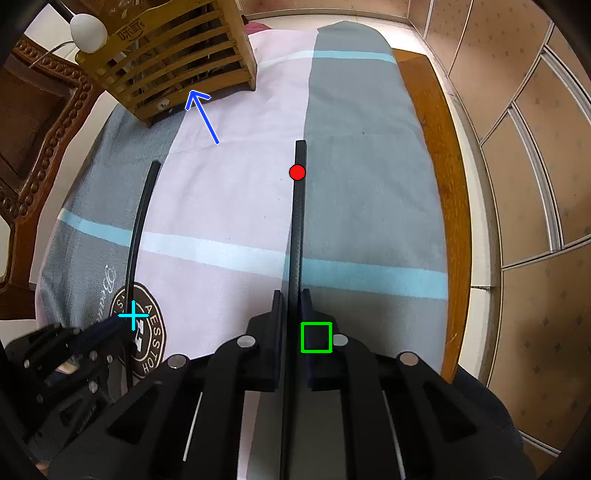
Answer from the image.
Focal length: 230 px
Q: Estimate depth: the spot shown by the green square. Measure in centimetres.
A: About 7.9 cm
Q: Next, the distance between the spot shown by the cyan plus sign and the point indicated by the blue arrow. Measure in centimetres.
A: About 20.7 cm
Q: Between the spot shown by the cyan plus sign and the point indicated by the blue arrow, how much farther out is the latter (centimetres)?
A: About 3.2 cm
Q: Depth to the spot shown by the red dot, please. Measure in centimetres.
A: About 14.3 cm
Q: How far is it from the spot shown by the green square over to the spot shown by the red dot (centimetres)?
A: About 10.3 cm
